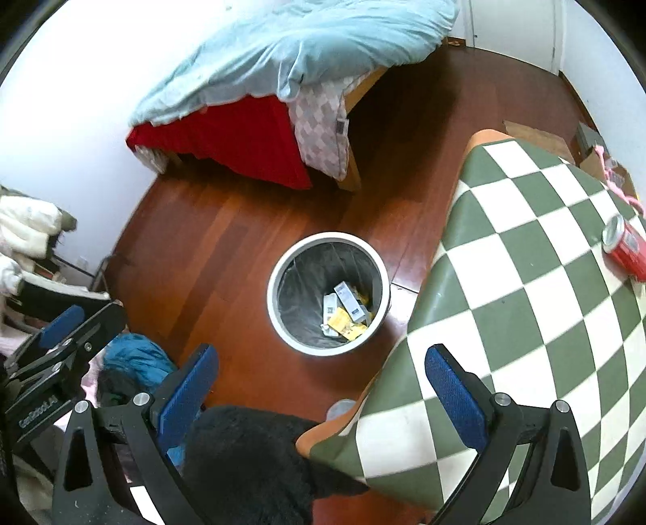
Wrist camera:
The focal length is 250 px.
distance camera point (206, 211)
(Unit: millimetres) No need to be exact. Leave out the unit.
1113
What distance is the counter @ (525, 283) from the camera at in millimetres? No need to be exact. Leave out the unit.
220
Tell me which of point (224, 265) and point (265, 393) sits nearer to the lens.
point (265, 393)
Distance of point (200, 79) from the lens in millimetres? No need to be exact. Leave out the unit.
528
